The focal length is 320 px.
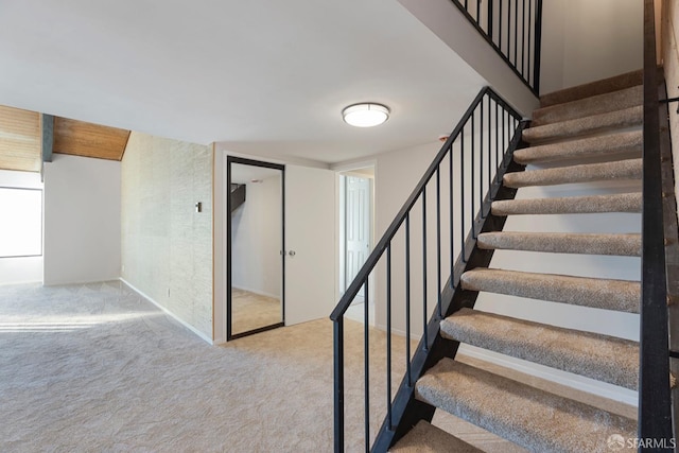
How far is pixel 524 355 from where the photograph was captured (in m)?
1.32

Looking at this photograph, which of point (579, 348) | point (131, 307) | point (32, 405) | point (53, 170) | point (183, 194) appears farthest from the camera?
point (53, 170)

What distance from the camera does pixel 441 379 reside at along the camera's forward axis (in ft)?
4.59

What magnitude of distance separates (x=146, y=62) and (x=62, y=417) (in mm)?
2305

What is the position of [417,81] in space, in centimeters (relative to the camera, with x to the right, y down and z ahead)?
(47, -88, 196)

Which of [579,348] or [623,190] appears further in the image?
[623,190]

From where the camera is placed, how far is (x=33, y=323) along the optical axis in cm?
411

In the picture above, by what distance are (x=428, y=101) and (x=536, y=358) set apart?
5.65 ft

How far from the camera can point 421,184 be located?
5.10 ft

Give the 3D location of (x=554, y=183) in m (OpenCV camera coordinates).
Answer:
(1.30, -0.26, 1.94)

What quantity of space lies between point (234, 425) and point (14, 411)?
1.55 metres

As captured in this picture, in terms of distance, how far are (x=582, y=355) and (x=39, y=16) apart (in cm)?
257

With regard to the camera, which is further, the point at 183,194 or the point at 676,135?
the point at 183,194

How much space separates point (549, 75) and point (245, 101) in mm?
3011

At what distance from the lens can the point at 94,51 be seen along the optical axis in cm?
163

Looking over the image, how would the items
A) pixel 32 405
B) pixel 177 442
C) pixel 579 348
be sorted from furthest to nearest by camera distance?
pixel 32 405 > pixel 177 442 > pixel 579 348

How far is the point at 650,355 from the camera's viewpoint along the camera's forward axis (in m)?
0.59

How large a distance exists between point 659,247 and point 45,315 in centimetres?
617

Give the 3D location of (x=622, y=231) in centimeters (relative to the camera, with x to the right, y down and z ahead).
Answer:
(198, 4, 226)

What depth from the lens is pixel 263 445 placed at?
1.84 m

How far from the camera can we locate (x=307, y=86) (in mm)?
2041

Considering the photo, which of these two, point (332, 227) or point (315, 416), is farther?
point (332, 227)

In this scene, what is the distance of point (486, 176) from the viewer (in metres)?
2.96
